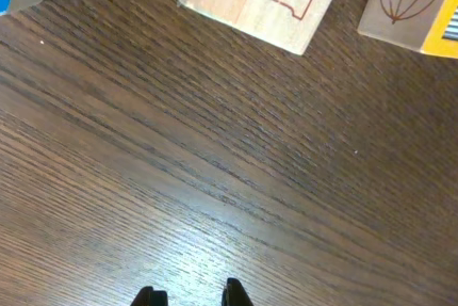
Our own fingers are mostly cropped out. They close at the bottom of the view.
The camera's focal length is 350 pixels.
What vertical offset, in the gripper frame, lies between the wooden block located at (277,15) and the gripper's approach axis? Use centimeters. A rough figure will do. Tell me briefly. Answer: 7cm up in the wrist view.
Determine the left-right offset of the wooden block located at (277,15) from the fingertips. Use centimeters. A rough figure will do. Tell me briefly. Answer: Around 2cm right.
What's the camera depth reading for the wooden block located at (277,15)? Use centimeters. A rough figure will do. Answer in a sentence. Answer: It's roughly 8cm from the lens.
